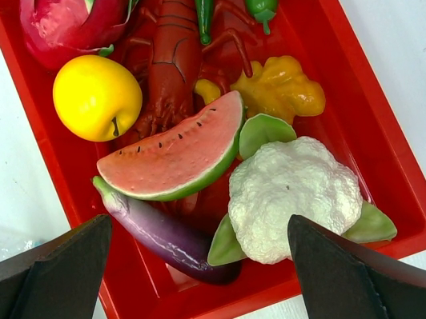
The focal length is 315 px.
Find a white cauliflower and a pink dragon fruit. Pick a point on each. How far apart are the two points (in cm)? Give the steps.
White cauliflower: pixel (291, 196), depth ≈ 24.4 cm
Pink dragon fruit: pixel (71, 19), depth ≈ 28.3 cm
Gap in the image plane ≈ 24.7 cm
Depth gap = 28.3 − 24.4 = 3.9 cm
Straight-line distance = √(gap in the image plane² + depth gap²) = √(24.7² + 3.9²) = 25.0 cm
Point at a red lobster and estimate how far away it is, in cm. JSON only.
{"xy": [175, 58], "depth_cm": 29.4}
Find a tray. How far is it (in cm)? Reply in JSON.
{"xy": [390, 170], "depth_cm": 25.5}
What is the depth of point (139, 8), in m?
0.331
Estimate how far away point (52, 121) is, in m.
0.308
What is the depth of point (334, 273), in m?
0.100
